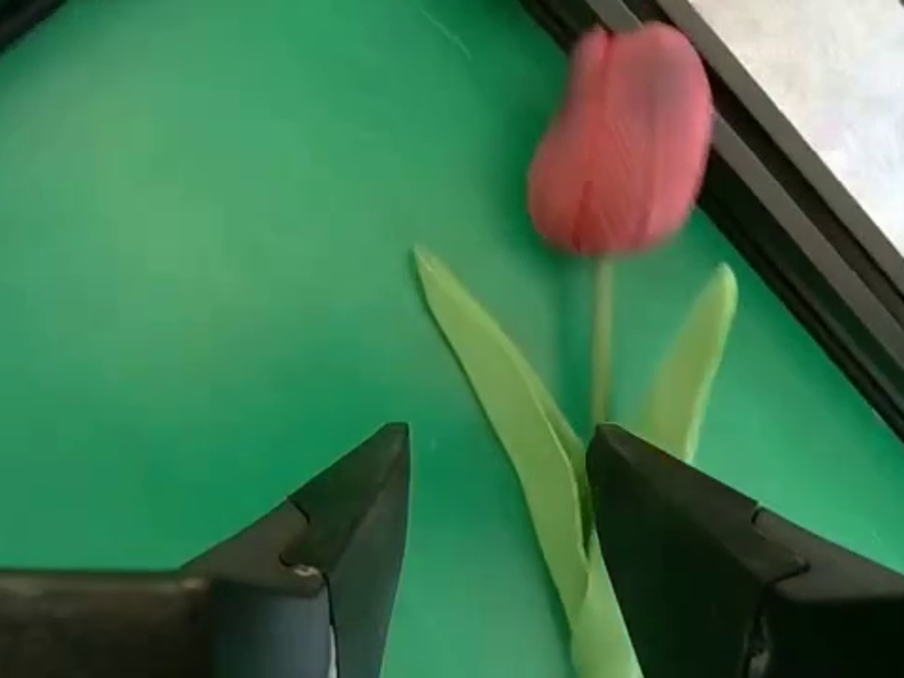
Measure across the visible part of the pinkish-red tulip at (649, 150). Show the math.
True size ~ 3.2 cm
Edge pixels: (556, 115), (705, 172)
Apparent size = sqrt((705 - 556)**2 + (172 - 115)**2) = 160 px
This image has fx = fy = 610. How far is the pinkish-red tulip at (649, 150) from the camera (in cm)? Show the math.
Depth = focal length * true size / apparent size = 610 * 3.2 / 160 = 12.2 cm
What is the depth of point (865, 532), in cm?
15.8
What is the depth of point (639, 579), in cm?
7.2
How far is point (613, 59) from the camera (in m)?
0.121
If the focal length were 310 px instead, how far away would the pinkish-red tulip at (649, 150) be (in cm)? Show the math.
Depth = focal length * true size / apparent size = 310 * 3.2 / 160 = 6.2 cm
